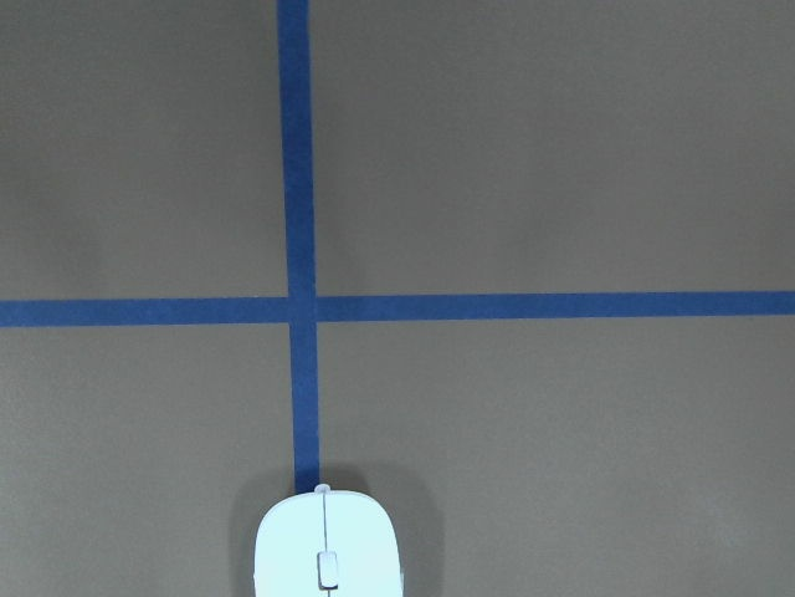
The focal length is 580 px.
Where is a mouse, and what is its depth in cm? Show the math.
Pixel: (327, 544)
Opposite edges: (256, 540), (395, 540)
Size in the image = 395 - 256 = 139 px
Physical size: about 5.3 cm
Depth = focal length * physical size / size in the image = 580 * 5.3 / 139 = 22.1 cm
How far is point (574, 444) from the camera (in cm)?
23.8
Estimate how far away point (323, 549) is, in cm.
21.9
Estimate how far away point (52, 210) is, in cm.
19.3
